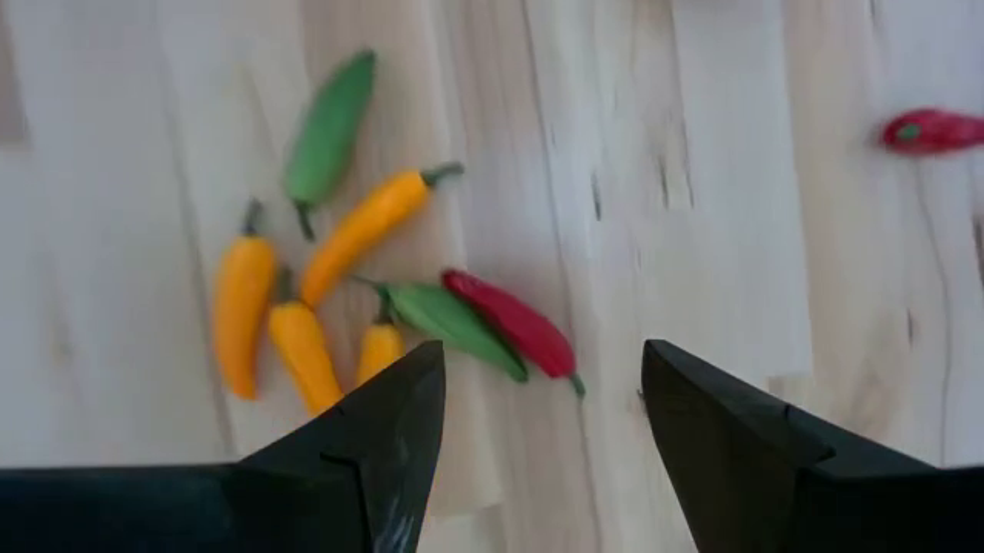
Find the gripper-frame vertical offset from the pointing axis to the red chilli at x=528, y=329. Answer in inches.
Down by 0.8 in.
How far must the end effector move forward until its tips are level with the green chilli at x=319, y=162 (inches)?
Roughly 2.6 in.
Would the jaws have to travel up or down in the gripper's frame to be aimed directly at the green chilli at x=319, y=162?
Up.
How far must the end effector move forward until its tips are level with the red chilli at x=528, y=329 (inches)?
Roughly 2.3 in.
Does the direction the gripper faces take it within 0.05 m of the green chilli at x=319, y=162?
nope
